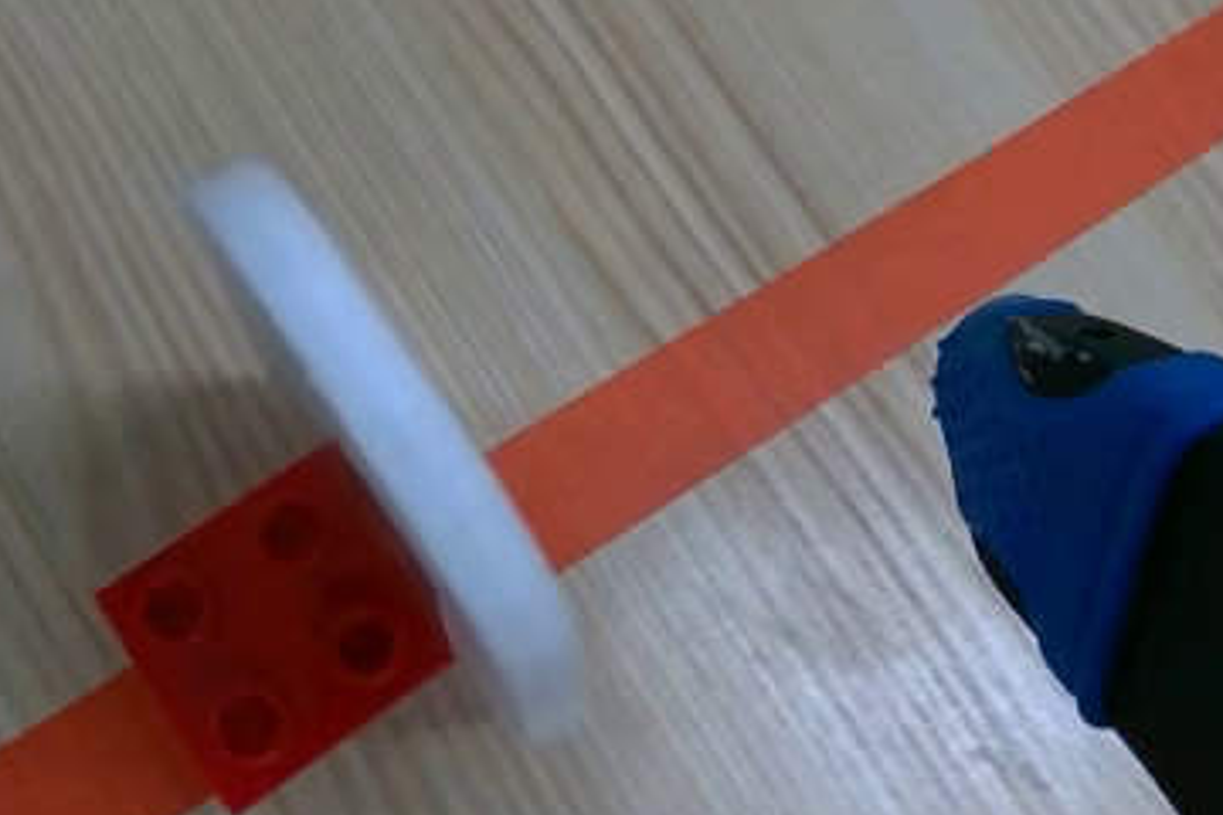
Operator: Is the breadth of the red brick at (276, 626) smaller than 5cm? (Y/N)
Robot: Y.
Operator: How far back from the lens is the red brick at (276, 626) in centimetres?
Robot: 16.8cm.
